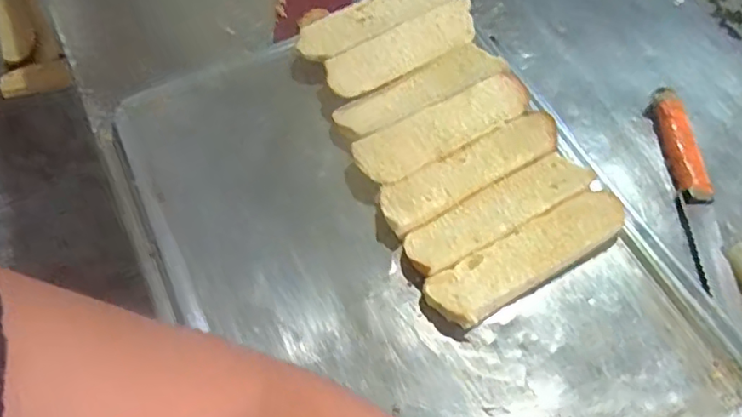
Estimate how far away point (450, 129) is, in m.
0.47
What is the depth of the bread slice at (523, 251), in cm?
43.5
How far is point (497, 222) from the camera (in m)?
0.45
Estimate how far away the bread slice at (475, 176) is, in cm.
46.9
